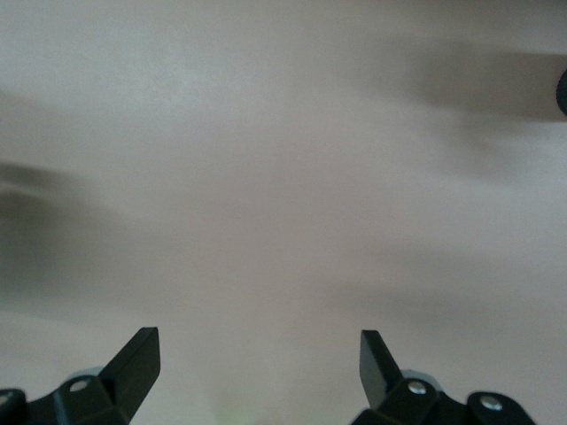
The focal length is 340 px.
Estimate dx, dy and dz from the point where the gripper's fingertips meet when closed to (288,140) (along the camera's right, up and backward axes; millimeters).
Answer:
(15, 180, -395)

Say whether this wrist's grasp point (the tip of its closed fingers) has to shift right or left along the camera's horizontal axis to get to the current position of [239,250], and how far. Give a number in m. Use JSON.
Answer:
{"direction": "left", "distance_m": 0.070}

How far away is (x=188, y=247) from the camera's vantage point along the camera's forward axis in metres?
0.604

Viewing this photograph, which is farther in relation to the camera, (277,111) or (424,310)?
(424,310)

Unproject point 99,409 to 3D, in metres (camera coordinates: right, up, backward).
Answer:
(-0.055, -0.058, -0.100)

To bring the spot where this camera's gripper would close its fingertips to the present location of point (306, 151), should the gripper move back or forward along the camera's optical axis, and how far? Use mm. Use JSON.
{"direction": "forward", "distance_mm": 397}

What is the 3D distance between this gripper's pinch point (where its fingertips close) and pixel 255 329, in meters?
0.489

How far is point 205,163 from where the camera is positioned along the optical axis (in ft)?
1.884

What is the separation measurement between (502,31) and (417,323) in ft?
1.597

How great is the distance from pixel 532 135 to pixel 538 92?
65 mm

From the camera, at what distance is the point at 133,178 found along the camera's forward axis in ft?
1.925

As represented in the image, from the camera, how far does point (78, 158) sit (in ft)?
1.923

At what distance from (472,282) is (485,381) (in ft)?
0.642

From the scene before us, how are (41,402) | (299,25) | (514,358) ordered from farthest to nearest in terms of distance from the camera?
(514,358) → (299,25) → (41,402)

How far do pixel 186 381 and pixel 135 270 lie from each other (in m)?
0.237

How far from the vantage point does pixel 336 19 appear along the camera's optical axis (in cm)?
52.0

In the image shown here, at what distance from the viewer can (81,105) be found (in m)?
0.568

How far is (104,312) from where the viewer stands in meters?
0.639

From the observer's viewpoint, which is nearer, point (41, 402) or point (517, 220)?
point (41, 402)

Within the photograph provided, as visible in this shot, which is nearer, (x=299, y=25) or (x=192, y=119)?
(x=299, y=25)

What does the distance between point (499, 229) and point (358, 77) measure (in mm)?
342

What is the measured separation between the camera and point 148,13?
535 mm

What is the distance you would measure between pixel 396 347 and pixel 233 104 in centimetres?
51.0

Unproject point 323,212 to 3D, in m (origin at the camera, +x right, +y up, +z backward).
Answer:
(0.064, 0.003, -0.578)

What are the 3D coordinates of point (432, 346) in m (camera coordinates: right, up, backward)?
(0.264, -0.239, -0.612)

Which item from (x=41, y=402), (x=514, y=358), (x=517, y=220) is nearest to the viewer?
(x=41, y=402)

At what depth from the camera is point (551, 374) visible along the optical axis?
0.608 meters
